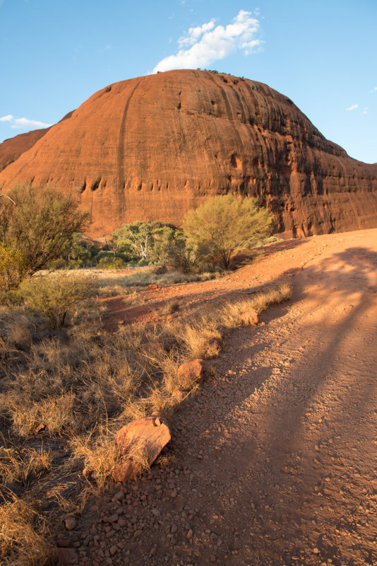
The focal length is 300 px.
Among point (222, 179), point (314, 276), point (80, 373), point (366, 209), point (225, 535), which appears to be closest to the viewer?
point (225, 535)

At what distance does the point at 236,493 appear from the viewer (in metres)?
1.96

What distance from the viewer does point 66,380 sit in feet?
12.9

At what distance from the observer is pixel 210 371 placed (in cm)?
363

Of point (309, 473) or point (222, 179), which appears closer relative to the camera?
point (309, 473)

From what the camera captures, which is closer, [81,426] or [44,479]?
[44,479]

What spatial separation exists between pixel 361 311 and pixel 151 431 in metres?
5.07

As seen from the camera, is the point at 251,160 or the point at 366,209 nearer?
the point at 251,160

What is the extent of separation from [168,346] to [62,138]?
40.0 metres

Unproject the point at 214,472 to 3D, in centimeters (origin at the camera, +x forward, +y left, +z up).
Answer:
(215, -19, -138)

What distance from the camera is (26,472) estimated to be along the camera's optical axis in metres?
2.16

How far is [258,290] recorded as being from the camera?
7926 mm

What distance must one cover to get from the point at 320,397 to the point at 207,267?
1084cm

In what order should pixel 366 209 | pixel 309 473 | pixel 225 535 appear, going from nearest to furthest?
1. pixel 225 535
2. pixel 309 473
3. pixel 366 209

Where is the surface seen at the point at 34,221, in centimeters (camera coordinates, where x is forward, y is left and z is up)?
(916, 479, 189)

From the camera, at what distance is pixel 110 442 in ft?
7.49

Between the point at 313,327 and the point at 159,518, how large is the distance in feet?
13.7

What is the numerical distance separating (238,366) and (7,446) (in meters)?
2.59

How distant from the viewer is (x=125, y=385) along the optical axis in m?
3.38

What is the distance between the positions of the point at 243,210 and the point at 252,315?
10.9m

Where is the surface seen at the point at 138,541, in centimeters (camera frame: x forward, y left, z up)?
(167, 28, -146)

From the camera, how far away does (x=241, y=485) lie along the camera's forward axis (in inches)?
79.7

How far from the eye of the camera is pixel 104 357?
4355 mm
